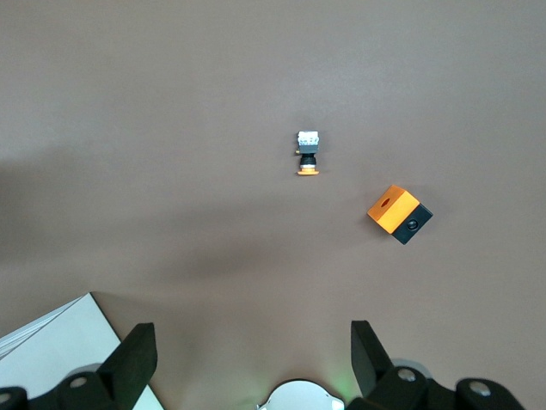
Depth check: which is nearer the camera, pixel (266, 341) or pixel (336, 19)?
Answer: pixel (336, 19)
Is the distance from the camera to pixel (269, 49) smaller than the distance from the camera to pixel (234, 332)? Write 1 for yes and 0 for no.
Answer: 1
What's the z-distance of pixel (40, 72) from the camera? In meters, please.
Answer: 0.607
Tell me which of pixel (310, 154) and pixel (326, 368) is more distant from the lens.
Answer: pixel (326, 368)
